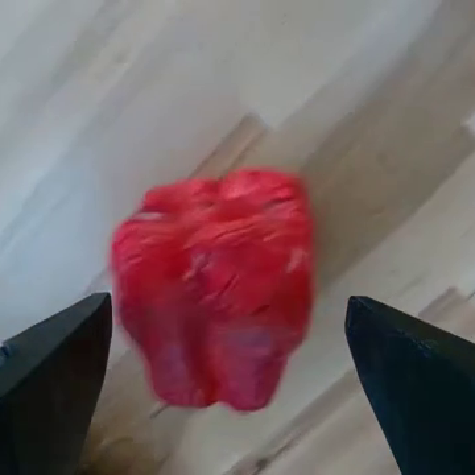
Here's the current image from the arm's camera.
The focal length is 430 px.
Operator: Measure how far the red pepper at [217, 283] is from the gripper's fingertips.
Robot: I'd put it at 1.1 cm.
